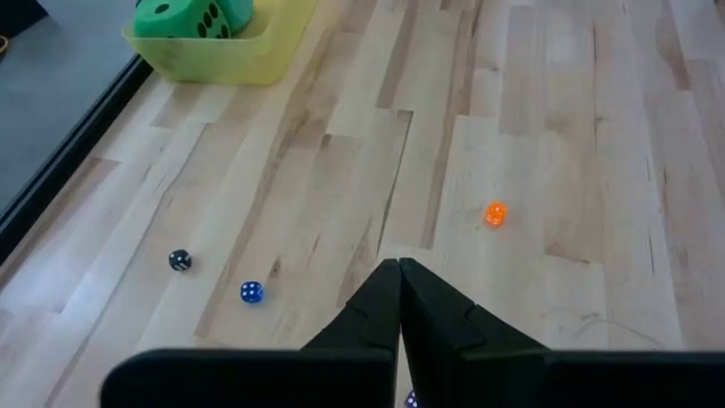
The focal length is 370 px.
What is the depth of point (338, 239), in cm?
32.2
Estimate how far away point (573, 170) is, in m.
0.327
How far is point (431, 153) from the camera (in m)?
0.357
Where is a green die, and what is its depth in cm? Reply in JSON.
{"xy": [170, 18], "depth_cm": 39.8}
